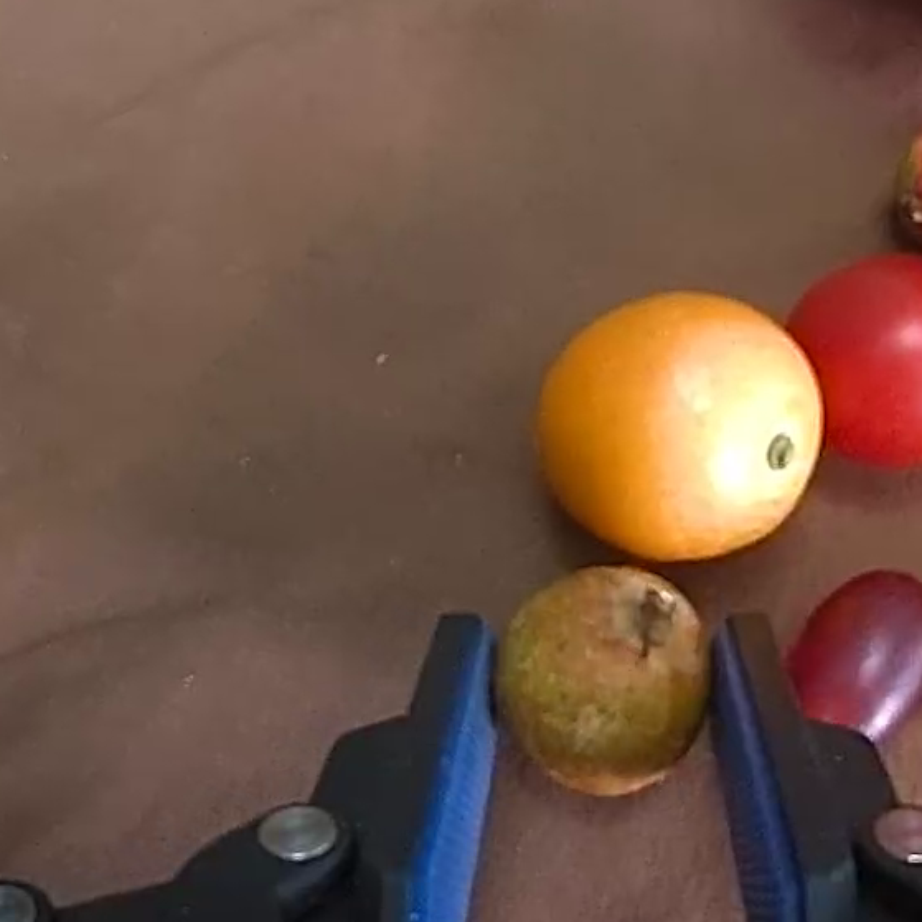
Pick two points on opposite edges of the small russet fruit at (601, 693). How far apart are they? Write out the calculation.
True span: about 2.8 cm
Edges: (597, 797), (608, 566)
Span in pixels = sqrt((608 - 597)^2 + (797 - 566)^2) = 231 px
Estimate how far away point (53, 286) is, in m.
0.176
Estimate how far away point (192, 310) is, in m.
0.170
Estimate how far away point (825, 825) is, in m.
0.080
